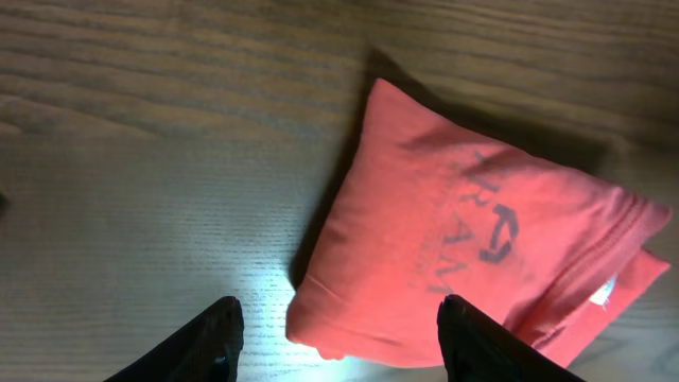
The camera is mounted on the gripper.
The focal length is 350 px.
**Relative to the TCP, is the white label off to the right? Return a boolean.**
True

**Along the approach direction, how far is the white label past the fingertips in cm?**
10.2cm

